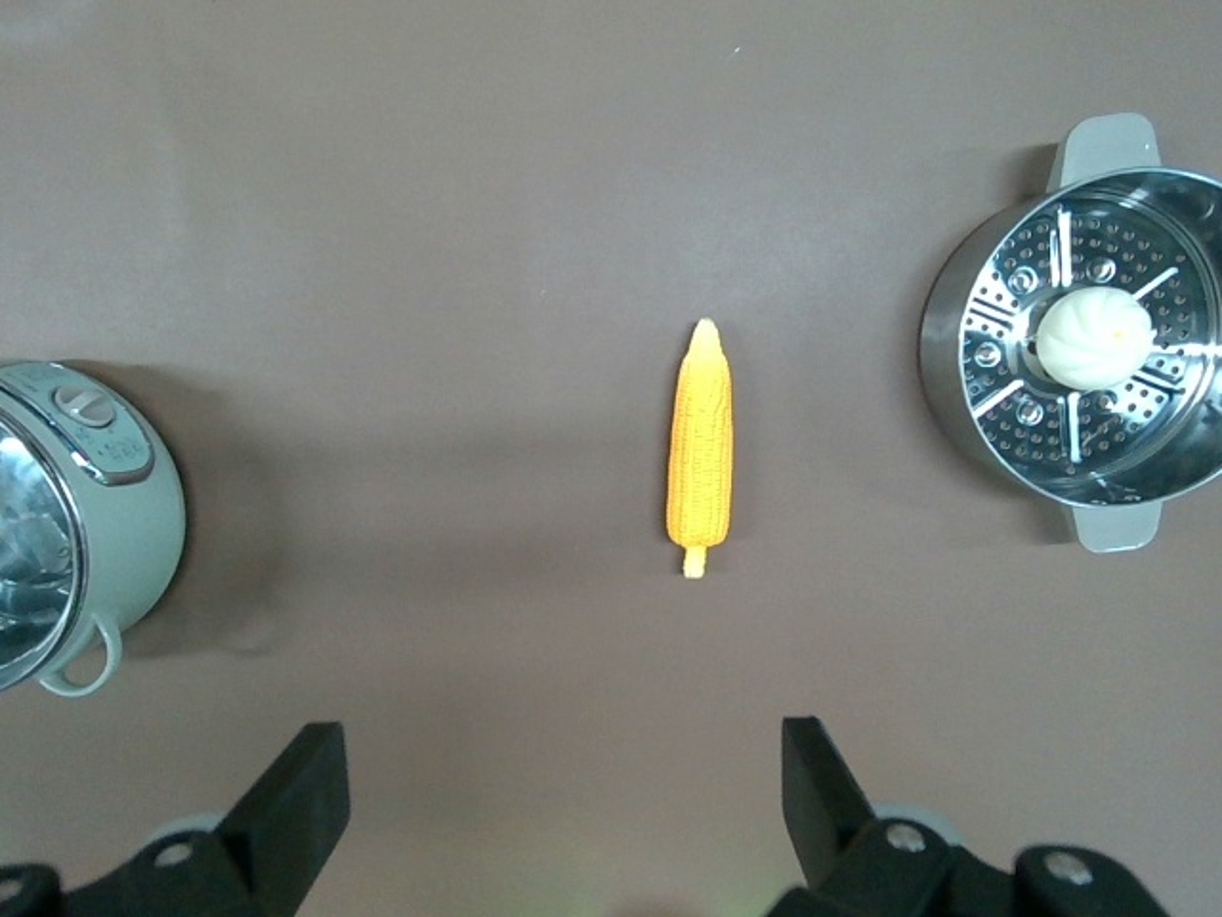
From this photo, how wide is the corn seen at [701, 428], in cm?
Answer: 4.8 cm
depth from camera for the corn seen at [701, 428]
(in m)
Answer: 0.576 m
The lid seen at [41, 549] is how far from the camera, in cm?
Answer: 53.8 cm
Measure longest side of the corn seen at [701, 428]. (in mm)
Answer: 209 mm
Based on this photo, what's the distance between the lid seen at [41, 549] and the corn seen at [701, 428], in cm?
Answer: 49.9 cm
